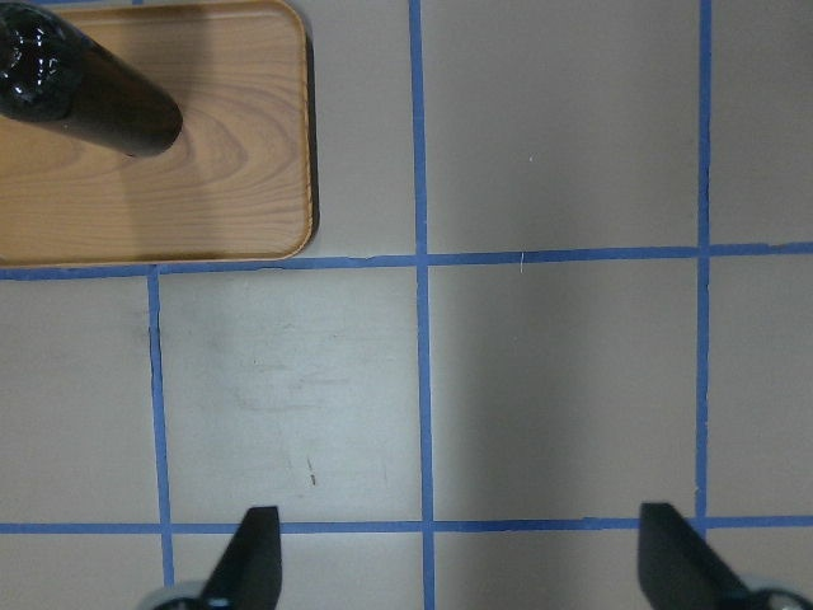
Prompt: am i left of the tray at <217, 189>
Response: No

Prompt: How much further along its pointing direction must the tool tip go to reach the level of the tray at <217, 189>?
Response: 37 cm

